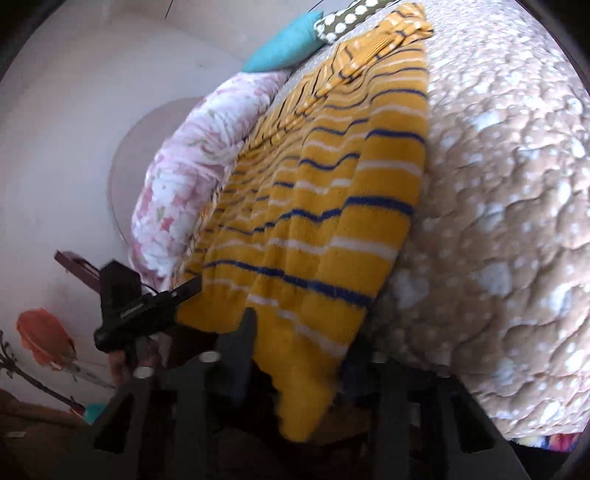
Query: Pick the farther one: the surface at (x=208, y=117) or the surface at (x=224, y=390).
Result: surface at (x=208, y=117)
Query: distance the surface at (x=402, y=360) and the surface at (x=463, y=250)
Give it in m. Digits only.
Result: 0.053
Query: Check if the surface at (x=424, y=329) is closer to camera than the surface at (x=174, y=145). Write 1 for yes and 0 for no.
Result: 1
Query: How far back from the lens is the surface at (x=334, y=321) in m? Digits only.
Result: 0.088
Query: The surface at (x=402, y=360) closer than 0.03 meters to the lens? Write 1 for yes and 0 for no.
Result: 0
